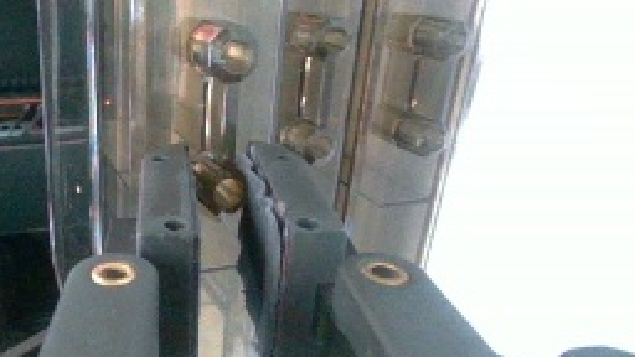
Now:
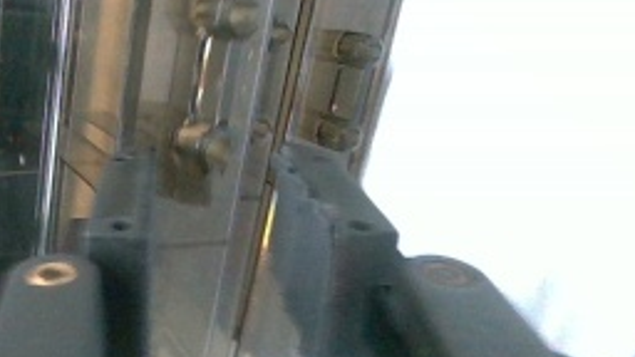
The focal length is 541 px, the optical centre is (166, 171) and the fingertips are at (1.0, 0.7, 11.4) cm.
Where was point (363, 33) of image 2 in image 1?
[443, 18]
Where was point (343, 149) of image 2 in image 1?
[427, 153]
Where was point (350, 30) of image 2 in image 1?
[428, 15]
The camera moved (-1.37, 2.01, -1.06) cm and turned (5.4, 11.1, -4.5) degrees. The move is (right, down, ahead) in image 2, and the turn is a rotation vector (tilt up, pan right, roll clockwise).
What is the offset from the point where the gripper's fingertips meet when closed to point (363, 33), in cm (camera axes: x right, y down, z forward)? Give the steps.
In image 1: (443, 18)
Lens distortion: small
With the camera's turn undone = (443, 18) rotated by (-5.4, -11.1, 4.5) degrees = (325, 97)
Disparity in y = 97 - 33 = 64 px
Pixels from centre = 97 - 171 = -74 px
Depth = (focal length × move down - pixels from centre × move ahead) / disparity = (541 × 2.01 - (-74) × (-1.06)) / 64 = (1087.41 - 78.44) / 64 = 1008.97 / 64 = 15.8 cm
Right of the camera = (x - centre x) × depth / focal length = (363 - 166) × 15.8 / 541 = 5.8 cm
Down from the camera = (y - centre y) × depth / focal length = (33 - 171) × 15.8 / 541 = -4.0 cm
Offset = (right, down, depth) - fingertips = (5.8, -4.0, 15.8) - (1.0, 0.7, 11.4) = (4.8, -4.7, 4.4) cm
Would closing now pinch that exact spot? no
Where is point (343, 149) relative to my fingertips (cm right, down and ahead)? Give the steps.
In image 1: (427, 153)
Lens distortion: small
With the camera's turn undone = (427, 153) rotated by (-5.4, -11.1, 4.5) degrees = (307, 219)
Disparity in y = 219 - 149 = 70 px
Pixels from centre = 219 - 171 = 48 px
Depth = (focal length × move down - pixels from centre × move ahead) / disparity = (541 × 2.01 - 48 × (-1.06)) / 70 = (1087.41 - (-50.88)) / 70 = 1138.29 / 70 = 16.3 cm
Right of the camera = (x - centre x) × depth / focal length = (343 - 166) × 16.3 / 541 = 5.3 cm
Down from the camera = (y - centre y) × depth / focal length = (149 - 171) × 16.3 / 541 = -0.7 cm
Offset = (right, down, depth) - fingertips = (5.3, -0.7, 16.3) - (1.0, 0.7, 11.4) = (4.3, -1.4, 4.9) cm
Would closing now pinch that exact spot? no
